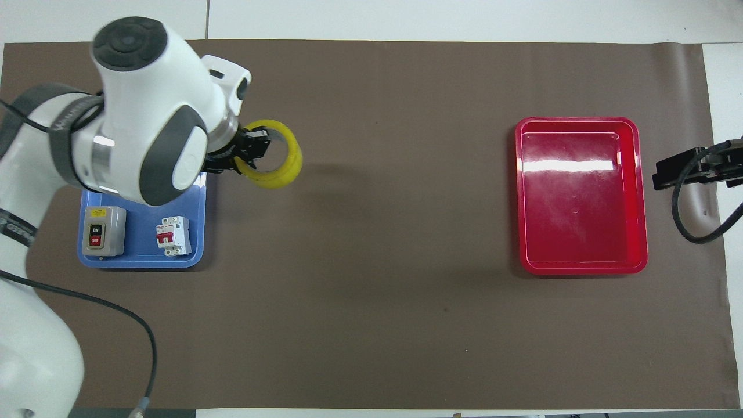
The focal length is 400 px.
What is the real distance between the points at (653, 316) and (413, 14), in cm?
83.9
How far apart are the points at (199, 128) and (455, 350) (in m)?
0.67
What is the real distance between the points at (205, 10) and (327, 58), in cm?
30.5
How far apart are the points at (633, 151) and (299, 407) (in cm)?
88.2
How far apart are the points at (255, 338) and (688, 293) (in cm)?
91.8
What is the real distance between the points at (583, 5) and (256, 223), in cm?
89.1
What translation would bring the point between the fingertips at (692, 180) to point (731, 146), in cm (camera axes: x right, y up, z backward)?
-2.5, 3.1, 8.2
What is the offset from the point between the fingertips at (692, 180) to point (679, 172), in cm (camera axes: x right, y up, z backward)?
-7.4, 0.4, 7.3
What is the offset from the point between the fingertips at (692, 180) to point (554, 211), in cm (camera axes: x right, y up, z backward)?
-1.6, -4.1, -34.6
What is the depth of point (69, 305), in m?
0.84
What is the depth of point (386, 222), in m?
0.85
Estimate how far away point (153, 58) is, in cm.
36.1
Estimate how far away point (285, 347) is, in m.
0.82
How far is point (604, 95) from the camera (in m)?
0.88
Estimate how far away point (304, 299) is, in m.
0.84
